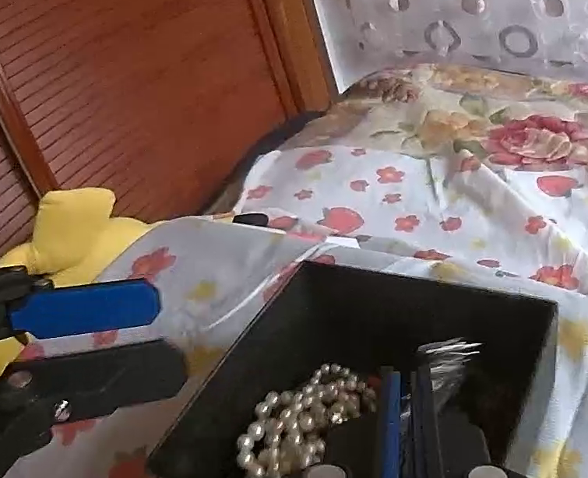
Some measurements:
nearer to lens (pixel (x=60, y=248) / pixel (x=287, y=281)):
pixel (x=287, y=281)
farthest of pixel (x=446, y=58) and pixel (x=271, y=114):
pixel (x=446, y=58)
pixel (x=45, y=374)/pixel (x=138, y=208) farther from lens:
pixel (x=138, y=208)
